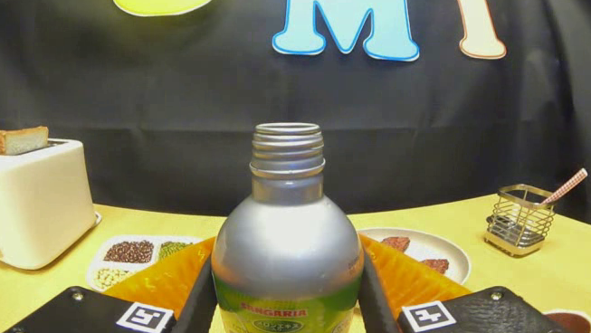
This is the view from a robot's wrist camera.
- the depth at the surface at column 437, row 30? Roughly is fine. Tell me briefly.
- 57 cm from the camera.
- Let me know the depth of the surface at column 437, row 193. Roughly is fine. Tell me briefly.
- 65 cm.
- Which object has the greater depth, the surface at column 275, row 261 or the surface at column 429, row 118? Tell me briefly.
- My answer is the surface at column 429, row 118.
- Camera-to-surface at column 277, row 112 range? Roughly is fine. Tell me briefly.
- Depth: 56 cm.
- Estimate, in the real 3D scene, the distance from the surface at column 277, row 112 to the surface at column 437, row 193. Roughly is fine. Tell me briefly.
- I get 43 cm.
